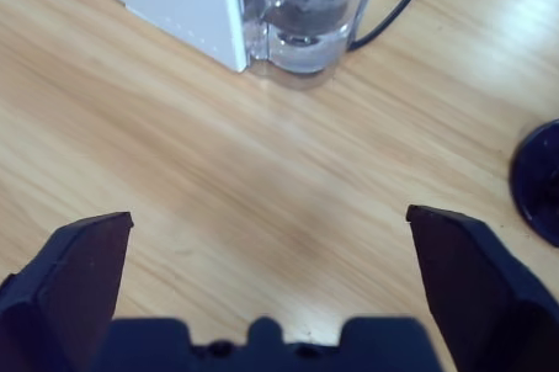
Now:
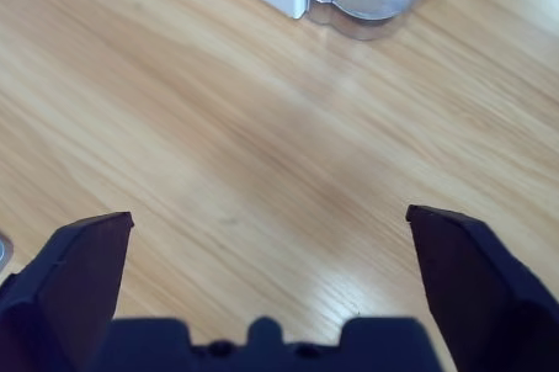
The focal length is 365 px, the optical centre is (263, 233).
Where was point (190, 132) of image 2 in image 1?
[146, 172]
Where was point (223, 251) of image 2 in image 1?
[180, 282]
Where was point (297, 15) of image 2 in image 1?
[239, 69]
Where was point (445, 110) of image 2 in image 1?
[373, 146]
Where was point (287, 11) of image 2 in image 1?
[230, 66]
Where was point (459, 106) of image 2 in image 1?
[385, 143]
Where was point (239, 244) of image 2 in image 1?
[195, 274]
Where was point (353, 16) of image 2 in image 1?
[288, 70]
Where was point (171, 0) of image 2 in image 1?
[128, 57]
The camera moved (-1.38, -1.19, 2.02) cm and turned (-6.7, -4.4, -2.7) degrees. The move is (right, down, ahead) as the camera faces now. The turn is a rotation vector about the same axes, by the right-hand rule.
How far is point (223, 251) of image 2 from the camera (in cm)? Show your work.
Match in image 1: (180, 282)
Lens distortion: small
With the camera's turn undone = (180, 282) rotated by (6.7, 4.4, 2.7) degrees = (208, 235)
Parallax in y = 235 − 251 = -16 px
Pixels from centre = 235 − 233 = 2 px
Depth = (focal length × move down − pixels from centre × move ahead) ÷ parallax = (365 × (-1.19) − 2 × 2.02) ÷ (-16) = (-434.35 − 4.04) ÷ (-16) = -438.39 ÷ (-16) = 27.4 cm
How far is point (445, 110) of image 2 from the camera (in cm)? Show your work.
Match in image 1: (373, 146)
Lens distortion: small
With the camera's turn undone = (373, 146) rotated by (6.7, 4.4, 2.7) degrees = (414, 103)
Parallax in x = 414 − 445 = -31 px
Pixels from centre = 414 − 263 = 151 px
Depth = (focal length × move right − pixels from centre × move ahead) ÷ parallax = (365 × (-1.38) − 151 × 2.02) ÷ (-31) = (-503.7 − 305.02) ÷ (-31) = -808.72 ÷ (-31) = 26.1 cm
